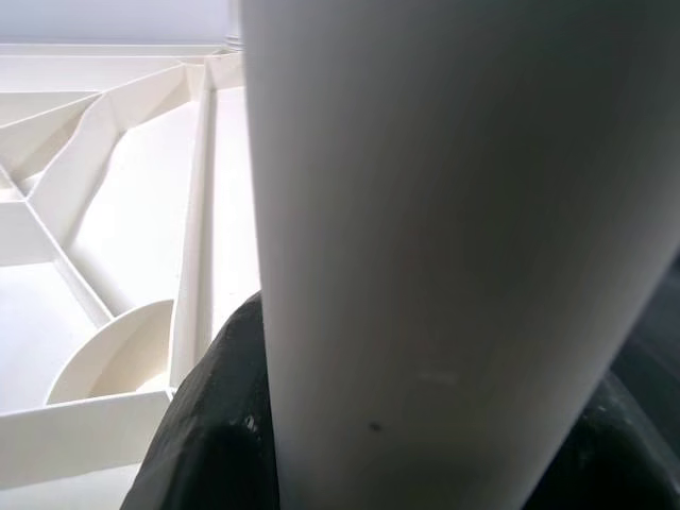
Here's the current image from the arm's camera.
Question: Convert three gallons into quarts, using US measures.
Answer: Three US gallons is 12 quarts.

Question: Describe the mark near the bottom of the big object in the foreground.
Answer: A small dark spot

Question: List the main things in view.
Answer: Smooth grey object, black gripper fingers, white ribbed structure

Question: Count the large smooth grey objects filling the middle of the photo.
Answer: There is one large smooth grey object.

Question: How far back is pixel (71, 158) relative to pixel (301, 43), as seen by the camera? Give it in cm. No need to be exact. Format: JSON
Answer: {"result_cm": 20}

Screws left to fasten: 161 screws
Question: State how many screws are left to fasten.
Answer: There are 161 screws left to fasten.

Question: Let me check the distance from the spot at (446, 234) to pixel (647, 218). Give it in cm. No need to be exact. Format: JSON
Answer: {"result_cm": 2}

